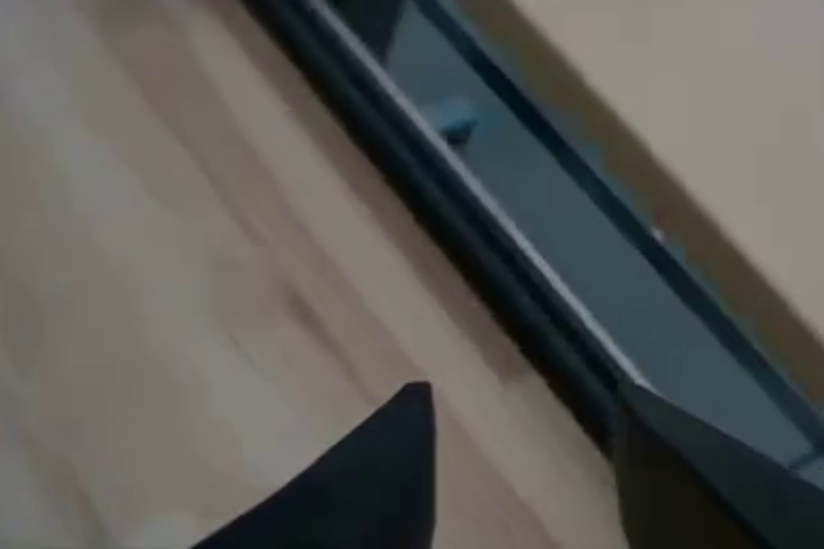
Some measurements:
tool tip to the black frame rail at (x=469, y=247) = 18 cm
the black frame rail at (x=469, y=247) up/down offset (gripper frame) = down: 3 cm
